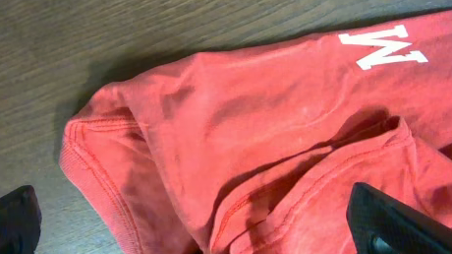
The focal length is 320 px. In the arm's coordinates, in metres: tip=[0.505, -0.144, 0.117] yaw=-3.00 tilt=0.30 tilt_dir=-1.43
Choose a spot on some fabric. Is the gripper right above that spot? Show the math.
Fabric: pixel (220, 148)
Spot straight below the gripper: (194, 118)
Error right in the picture ≈ 0.017 m
Error up in the picture ≈ -0.022 m
Picture right, in the arm's axes = (cos(yaw), sin(yaw)) = (cos(-3.00), sin(-3.00)) = (-0.990, -0.141)
Picture up, in the arm's axes = (-sin(yaw), cos(yaw)) = (0.141, -0.990)
Move = error right × picture right + error up × picture up = 0.017 × (-0.990, -0.141) + (-0.022) × (0.141, -0.990) = (-0.020, 0.019) m
New position = tip + move = (0.505, -0.144) + (-0.020, 0.019) = (0.485, -0.125) m
Length of the move = √((-0.020)² + 0.019²) = 0.028 m
Lined up (within 0.02 m)? 0.028 ≥ 0.02, so no
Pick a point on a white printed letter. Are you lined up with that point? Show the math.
White printed letter: pixel (368, 38)
Spot straight below the gripper: (194, 118)
Error right in the picture ≈ 0.109 m
Error up in the picture ≈ 0.048 m
Picture right, in the arm's axes = (cos(yaw), sin(yaw)) = (cos(-3.00), sin(-3.00)) = (-0.990, -0.141)
Picture up, in the arm's axes = (-sin(yaw), cos(yaw)) = (0.141, -0.990)
Move = error right × picture right + error up × picture up = 0.109 × (-0.990, -0.141) + 0.048 × (0.141, -0.990) = (-0.101, -0.063) m
New position = tip + move = (0.505, -0.144) + (-0.101, -0.063) = (0.404, -0.207) m
Length of the move = √((-0.101)² + (-0.063)²) = 0.119 m
Lined up (within 0.02 m)? 0.119 ≥ 0.02, so no
